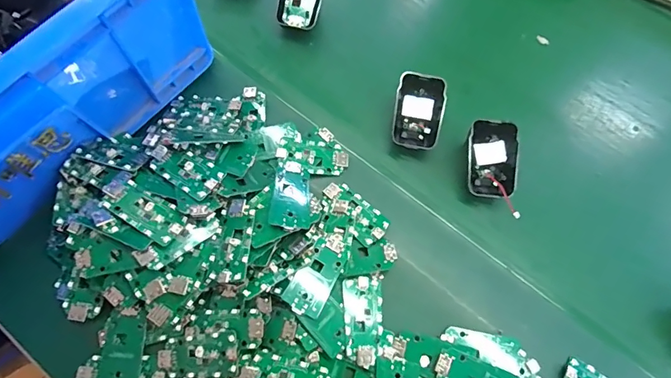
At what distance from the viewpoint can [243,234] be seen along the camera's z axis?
0.333 m

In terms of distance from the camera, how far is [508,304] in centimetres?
36.5

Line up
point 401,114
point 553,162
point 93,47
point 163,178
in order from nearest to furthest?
point 93,47
point 163,178
point 401,114
point 553,162

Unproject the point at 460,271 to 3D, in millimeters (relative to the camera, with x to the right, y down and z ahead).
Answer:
(107, 70, 372)

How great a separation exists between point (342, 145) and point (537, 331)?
0.228m

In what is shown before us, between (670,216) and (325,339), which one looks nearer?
(325,339)

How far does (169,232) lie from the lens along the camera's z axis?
0.323 meters

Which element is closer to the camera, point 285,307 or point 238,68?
point 285,307

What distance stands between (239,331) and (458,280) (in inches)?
7.25

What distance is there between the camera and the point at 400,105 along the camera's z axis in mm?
410

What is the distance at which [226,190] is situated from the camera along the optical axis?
0.345 m

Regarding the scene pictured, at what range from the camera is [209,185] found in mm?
338

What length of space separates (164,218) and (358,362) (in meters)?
0.184

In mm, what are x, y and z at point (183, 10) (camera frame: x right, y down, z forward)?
(-127, -149, 357)

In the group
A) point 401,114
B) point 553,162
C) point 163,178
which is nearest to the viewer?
point 163,178

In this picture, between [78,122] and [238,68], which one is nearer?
[78,122]

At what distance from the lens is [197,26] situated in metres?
0.384

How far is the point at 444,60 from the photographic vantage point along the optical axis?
0.535 meters

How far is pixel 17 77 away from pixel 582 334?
1.483ft

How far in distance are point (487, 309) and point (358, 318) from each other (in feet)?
0.358

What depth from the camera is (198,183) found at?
0.340 m

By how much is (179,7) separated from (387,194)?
0.236m

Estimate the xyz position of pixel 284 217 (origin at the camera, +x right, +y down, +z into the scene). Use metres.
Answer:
(-0.040, 0.022, 0.337)
